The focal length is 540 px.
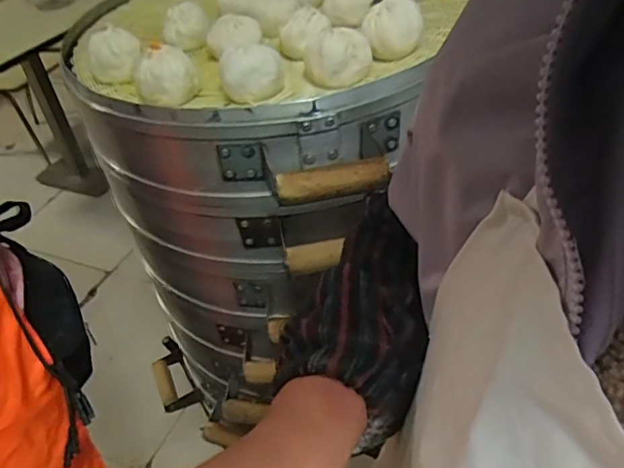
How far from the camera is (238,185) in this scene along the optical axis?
1.847 feet

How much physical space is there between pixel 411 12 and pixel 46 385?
595mm

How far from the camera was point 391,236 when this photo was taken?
35.3cm

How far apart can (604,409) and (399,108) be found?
436mm

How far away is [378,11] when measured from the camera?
578 mm

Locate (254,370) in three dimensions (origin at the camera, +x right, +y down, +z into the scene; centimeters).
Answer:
(-7.3, 17.3, 68.7)

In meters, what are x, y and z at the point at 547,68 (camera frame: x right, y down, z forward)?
(0.066, -0.047, 0.152)

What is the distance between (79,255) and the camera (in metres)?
1.940

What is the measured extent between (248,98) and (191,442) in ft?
3.735

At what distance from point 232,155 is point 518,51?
14.46 inches

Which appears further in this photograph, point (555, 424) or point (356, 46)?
point (356, 46)

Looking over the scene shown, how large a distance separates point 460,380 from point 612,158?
100mm

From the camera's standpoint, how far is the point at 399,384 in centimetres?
29.3

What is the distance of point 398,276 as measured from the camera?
332 mm

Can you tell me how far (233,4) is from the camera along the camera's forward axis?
0.724 meters

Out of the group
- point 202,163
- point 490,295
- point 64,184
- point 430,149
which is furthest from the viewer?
point 64,184

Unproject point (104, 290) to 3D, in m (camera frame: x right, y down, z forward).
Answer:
(-0.725, 0.199, 1.893)

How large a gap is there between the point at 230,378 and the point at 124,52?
47.6 centimetres

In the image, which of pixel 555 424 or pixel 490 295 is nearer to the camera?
pixel 555 424

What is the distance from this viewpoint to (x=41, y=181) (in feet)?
7.742

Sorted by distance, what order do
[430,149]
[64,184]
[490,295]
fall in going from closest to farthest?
[490,295] → [430,149] → [64,184]

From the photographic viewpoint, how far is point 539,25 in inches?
7.81

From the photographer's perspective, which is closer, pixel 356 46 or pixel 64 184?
pixel 356 46
